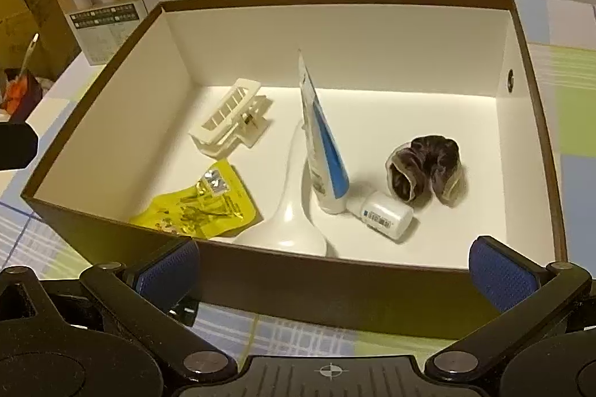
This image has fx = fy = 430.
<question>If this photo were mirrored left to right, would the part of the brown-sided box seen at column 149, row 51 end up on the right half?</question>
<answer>Yes.</answer>
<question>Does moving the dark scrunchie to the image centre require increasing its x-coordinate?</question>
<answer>No.</answer>
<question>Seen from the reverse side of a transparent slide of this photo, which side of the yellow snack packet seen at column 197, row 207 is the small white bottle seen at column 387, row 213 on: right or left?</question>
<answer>Left.</answer>
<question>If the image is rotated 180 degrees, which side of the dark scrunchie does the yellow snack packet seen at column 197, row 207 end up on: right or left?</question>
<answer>Right.</answer>
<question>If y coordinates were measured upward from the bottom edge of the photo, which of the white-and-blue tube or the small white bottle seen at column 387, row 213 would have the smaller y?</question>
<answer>The small white bottle.</answer>
